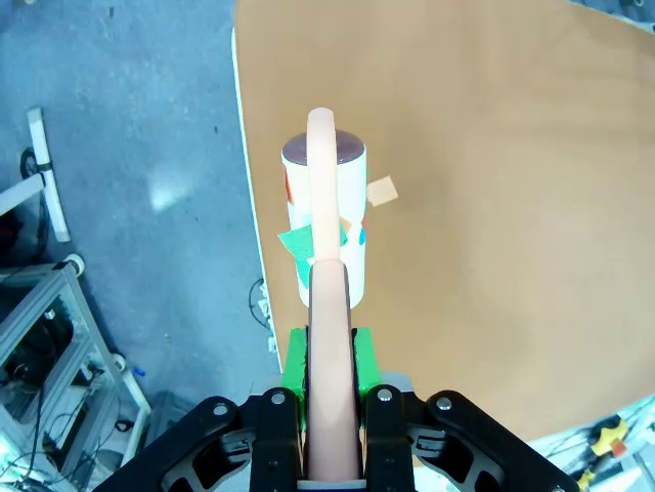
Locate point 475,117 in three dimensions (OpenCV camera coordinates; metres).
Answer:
(0.120, -0.108, 0.268)

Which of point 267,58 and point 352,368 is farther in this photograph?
point 267,58

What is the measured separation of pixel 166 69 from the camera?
958 mm

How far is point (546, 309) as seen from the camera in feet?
1.178

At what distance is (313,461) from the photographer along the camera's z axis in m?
0.096

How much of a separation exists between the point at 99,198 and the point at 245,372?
36.21 inches

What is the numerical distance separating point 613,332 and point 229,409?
0.512 metres

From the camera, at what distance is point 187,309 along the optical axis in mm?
1353

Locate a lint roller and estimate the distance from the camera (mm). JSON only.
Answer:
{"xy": [325, 205], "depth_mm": 143}

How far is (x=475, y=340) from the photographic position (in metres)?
0.372

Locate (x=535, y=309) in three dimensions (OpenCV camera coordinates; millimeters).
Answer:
(229, 63, 358)

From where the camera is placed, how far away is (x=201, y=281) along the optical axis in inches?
51.12

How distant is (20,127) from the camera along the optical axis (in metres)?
0.973

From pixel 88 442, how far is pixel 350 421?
4.727ft

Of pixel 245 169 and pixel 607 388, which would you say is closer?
pixel 607 388

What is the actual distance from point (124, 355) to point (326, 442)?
1.688 metres

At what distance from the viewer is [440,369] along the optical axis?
1.274ft

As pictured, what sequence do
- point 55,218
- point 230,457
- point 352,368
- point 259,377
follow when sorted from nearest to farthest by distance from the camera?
1. point 230,457
2. point 352,368
3. point 55,218
4. point 259,377
